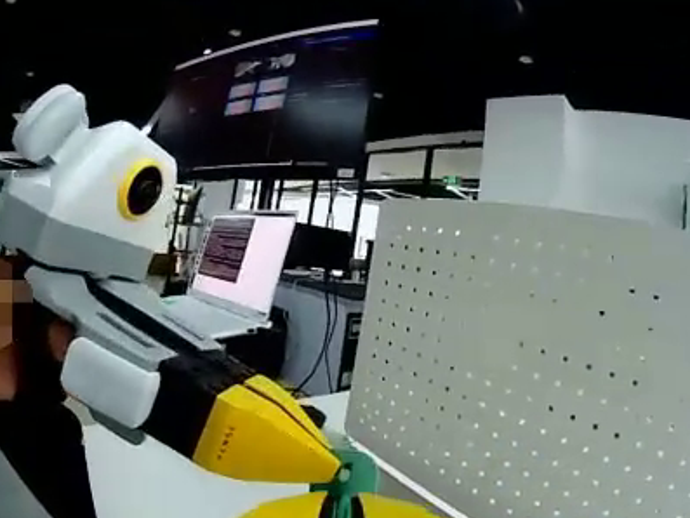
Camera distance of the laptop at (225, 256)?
approximately 34.7 inches
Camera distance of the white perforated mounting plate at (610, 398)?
approximately 9.9 inches
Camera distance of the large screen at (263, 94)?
approximately 28.6 inches
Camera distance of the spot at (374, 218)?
approximately 181.0 inches
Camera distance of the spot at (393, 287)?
approximately 19.0 inches
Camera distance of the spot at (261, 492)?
approximately 14.1 inches
